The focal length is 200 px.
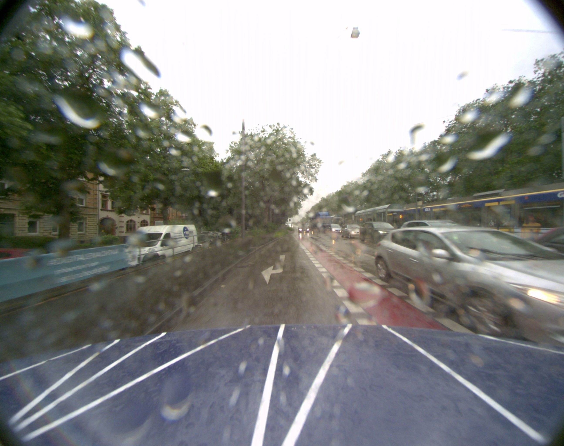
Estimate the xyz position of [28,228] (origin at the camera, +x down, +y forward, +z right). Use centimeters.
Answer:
(34, 2064, -2658)

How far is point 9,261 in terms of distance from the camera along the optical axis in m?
9.44

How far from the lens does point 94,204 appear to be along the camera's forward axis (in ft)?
92.4

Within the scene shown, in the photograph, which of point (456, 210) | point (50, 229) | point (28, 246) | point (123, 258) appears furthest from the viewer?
point (50, 229)

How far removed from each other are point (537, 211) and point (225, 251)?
52.4 ft

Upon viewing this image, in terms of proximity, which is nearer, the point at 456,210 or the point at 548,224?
the point at 548,224

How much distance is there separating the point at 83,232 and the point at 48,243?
12.8m

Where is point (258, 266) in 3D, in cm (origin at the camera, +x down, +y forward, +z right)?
(167, 814, -102)

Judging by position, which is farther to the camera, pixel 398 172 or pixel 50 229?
pixel 398 172

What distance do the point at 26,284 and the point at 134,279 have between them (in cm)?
231

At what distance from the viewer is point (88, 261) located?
4790mm

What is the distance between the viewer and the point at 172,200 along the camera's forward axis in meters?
24.2

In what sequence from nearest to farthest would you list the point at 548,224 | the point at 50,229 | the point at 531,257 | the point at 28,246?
the point at 531,257
the point at 548,224
the point at 28,246
the point at 50,229

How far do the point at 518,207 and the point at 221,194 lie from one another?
3162 cm

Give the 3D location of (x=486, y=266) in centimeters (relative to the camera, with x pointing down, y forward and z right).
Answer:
(75, 365, 374)

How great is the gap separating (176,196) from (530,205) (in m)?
26.5

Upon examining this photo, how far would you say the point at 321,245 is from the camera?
15.3 m

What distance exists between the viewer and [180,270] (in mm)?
6876

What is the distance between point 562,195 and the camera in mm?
8710

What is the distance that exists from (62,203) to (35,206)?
1.42 m

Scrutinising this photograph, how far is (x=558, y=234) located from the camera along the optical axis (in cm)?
889

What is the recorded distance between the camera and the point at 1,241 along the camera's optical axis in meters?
13.9

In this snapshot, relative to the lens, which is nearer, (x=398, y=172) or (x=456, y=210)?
(x=456, y=210)
